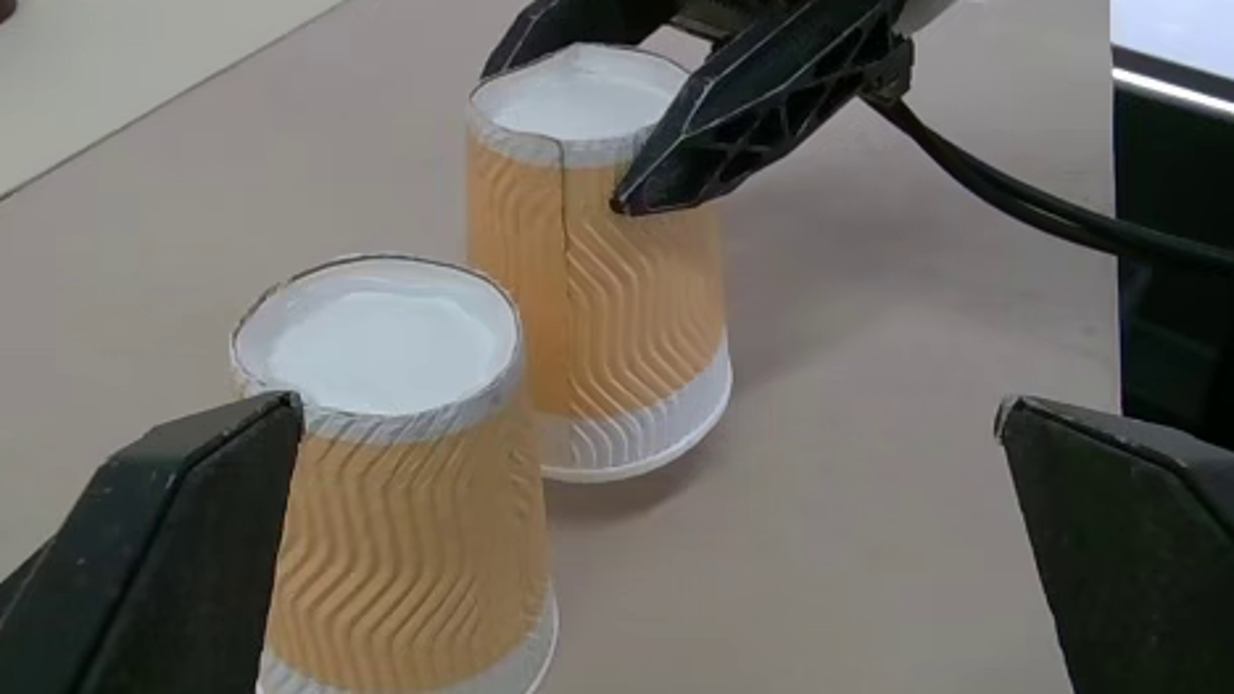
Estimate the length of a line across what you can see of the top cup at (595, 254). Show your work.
Actual size: about 10.2 cm
Opposite edges: (553, 56), (642, 471)
Size in pixels = sqrt((642 - 553)^2 + (471 - 56)^2) = 424 px
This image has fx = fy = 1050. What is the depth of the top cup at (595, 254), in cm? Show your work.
Depth = focal length * actual size / size in pixels = 1050 * 10.2 / 424 = 25.3 cm
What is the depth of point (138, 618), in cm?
6.5
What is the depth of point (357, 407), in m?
0.180
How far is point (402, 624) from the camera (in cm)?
19.8
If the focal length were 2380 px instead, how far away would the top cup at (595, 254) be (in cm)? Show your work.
Depth = focal length * actual size / size in pixels = 2380 * 10.2 / 424 = 57.3 cm
